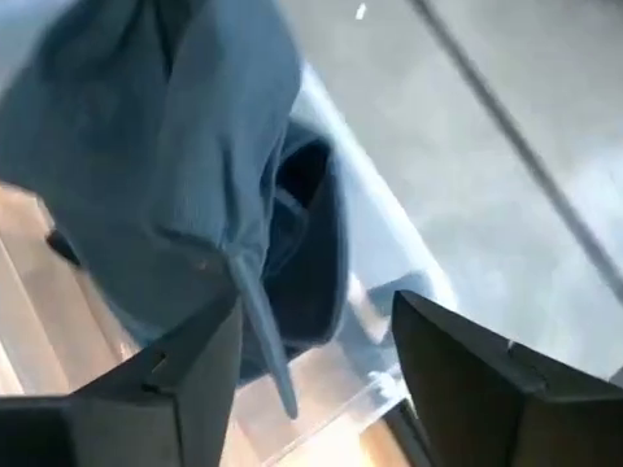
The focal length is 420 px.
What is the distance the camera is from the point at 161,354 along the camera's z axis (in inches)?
2.68

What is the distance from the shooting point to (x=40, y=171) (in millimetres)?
177

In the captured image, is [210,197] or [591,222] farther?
[591,222]

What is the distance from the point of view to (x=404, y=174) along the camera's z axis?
142.3cm

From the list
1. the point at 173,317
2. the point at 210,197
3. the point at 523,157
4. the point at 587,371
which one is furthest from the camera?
the point at 523,157

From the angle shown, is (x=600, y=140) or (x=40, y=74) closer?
(x=40, y=74)

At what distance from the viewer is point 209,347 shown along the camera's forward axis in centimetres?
7.3

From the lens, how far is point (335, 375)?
32.3 cm

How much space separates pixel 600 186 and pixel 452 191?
66.4 cm

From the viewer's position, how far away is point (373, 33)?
62.78 inches

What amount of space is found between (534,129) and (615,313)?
0.723m

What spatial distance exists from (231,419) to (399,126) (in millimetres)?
1340

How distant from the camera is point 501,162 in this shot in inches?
61.64

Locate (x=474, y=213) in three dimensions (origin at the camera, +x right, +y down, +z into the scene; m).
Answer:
(0.548, -0.068, 1.457)

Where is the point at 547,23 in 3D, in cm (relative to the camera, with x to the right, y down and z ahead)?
(103.1, -92.1, 190.2)

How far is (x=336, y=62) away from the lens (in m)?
1.496

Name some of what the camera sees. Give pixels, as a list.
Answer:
- hat [173, 182]

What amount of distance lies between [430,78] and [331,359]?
59.31 inches
